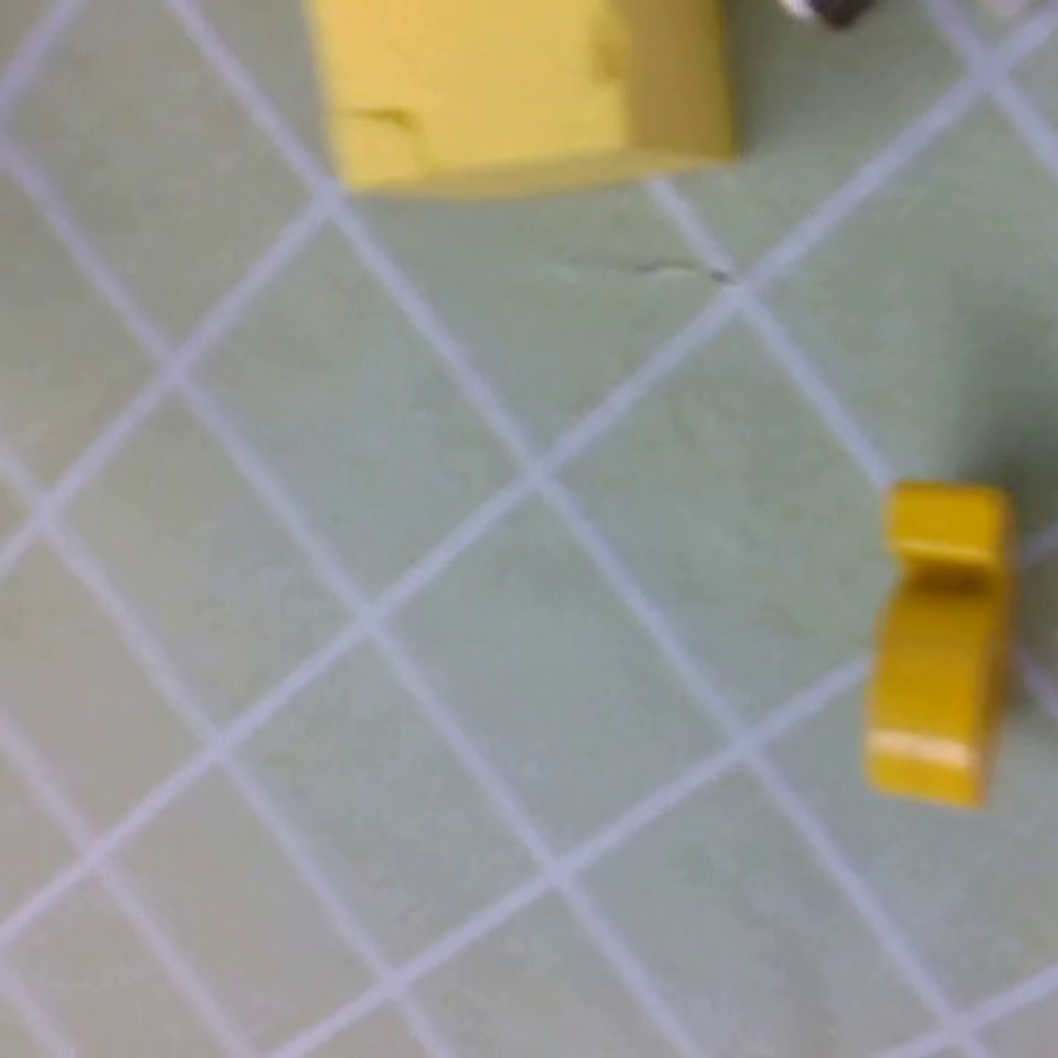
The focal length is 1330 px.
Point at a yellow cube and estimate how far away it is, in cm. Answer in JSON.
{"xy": [452, 98], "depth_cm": 13.9}
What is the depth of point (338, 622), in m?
0.20
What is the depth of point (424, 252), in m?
0.18
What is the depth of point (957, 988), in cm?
17.9
